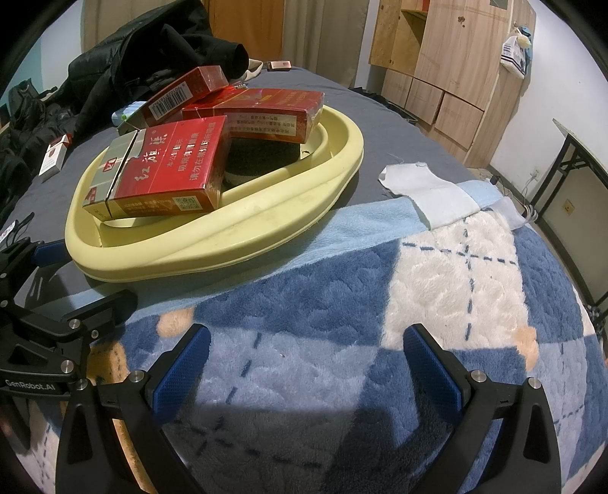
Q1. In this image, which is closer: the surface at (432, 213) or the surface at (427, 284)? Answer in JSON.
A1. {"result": "surface at (427, 284)"}

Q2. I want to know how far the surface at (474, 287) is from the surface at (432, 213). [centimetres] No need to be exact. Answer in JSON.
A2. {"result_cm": 6}

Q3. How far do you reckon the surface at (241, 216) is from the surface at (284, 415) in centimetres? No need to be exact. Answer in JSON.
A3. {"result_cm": 9}

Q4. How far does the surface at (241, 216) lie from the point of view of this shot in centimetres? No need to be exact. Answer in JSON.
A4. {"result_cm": 11}

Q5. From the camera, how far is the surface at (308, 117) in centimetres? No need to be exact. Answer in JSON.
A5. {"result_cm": 12}

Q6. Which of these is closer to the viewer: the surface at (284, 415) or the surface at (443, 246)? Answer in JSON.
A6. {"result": "surface at (284, 415)"}

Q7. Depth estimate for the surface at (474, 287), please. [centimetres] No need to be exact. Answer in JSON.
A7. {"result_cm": 12}

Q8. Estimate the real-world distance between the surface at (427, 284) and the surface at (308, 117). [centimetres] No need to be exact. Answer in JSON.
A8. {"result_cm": 12}

